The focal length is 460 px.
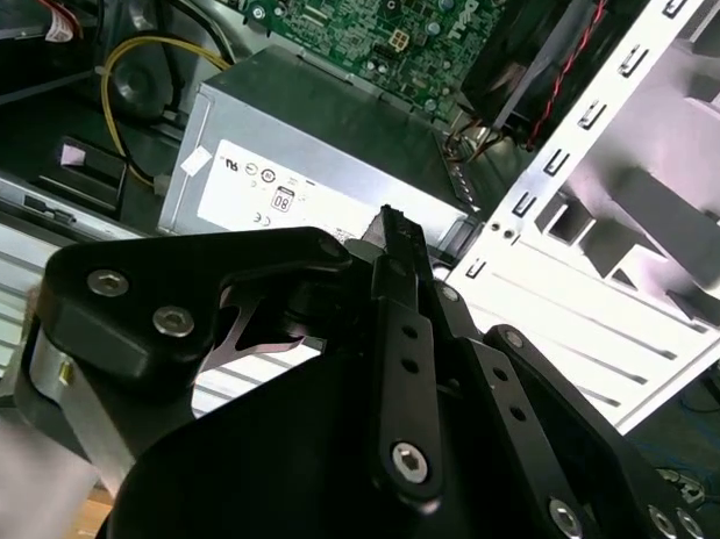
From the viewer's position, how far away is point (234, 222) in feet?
0.743

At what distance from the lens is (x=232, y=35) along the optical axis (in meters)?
0.317

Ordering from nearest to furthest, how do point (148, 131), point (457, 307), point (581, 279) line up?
point (457, 307) → point (148, 131) → point (581, 279)

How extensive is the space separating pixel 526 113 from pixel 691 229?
0.169 m

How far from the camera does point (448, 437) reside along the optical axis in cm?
8.1

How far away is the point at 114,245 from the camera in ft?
0.277

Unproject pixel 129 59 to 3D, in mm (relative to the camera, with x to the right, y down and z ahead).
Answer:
(-166, -152, 329)

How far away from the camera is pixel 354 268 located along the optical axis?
0.119 meters

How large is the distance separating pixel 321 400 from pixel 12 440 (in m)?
0.449

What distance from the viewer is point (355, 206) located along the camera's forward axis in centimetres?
21.9

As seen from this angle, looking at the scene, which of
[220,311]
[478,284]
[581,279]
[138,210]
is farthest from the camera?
[581,279]

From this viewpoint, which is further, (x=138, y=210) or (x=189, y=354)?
(x=138, y=210)

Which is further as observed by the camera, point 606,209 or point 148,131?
point 606,209

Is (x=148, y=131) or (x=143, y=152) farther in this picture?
(x=148, y=131)

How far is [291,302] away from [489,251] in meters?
0.131

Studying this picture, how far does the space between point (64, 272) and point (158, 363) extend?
2.2 centimetres

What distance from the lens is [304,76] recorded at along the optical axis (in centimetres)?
28.8

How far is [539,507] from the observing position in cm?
6.3

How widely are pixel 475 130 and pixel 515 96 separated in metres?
0.101

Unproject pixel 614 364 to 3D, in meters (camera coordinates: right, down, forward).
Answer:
(0.265, 0.099, 0.475)

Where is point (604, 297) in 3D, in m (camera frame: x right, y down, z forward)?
(0.231, 0.027, 0.431)

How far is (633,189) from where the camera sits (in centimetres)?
35.1

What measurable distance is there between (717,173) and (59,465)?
23.29 inches
